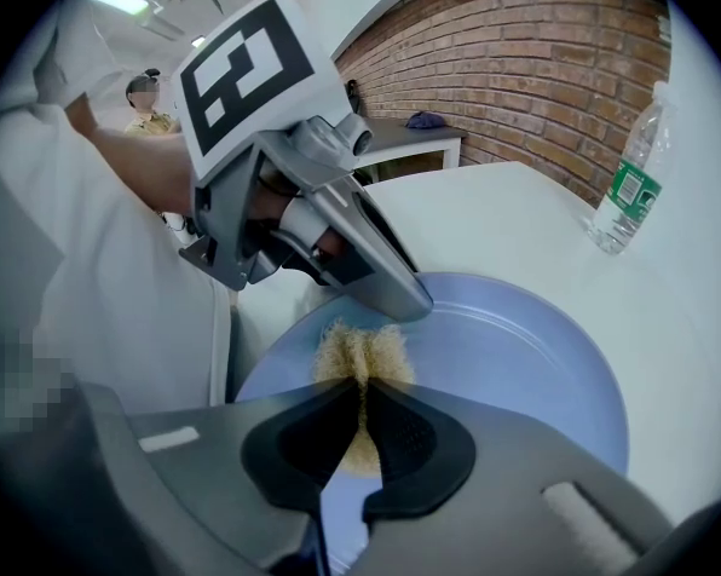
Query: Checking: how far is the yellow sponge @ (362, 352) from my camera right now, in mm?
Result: 106 mm
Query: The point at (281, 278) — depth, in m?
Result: 0.203 m
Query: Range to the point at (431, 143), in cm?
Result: 58.1 cm
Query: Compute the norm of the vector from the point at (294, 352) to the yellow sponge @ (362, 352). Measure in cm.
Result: 5.2 cm
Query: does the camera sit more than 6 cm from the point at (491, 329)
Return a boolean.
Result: True
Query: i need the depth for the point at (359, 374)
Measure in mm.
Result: 98 mm
